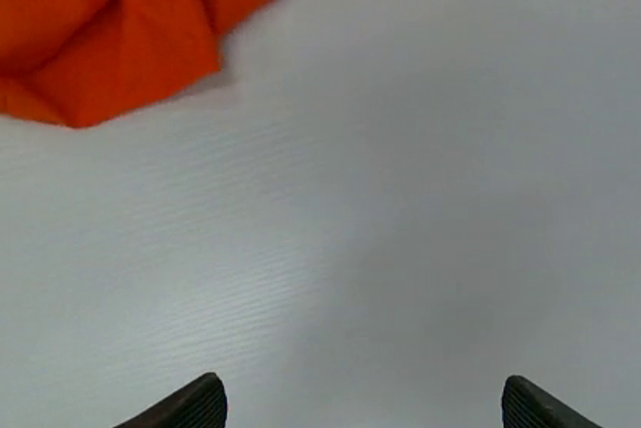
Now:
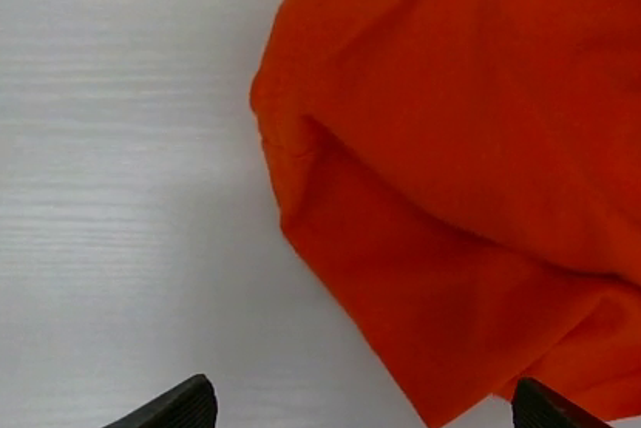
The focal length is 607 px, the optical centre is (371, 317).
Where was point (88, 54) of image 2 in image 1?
out of view
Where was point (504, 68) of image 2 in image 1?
out of view
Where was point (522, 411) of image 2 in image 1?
on the gripper
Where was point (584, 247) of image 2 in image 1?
out of view
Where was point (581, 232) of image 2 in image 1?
out of view
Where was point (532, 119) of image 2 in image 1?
out of view
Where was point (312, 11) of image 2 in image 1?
out of view
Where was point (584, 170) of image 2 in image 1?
out of view
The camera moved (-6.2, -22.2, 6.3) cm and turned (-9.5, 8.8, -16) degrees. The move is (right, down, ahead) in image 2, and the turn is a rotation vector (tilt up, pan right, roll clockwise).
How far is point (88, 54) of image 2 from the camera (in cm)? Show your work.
In image 1: out of view, so can't triangulate
Depth by eye: about 18.8 cm
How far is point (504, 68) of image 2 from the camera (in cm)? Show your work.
In image 1: out of view, so can't triangulate
Depth by eye: about 20.7 cm
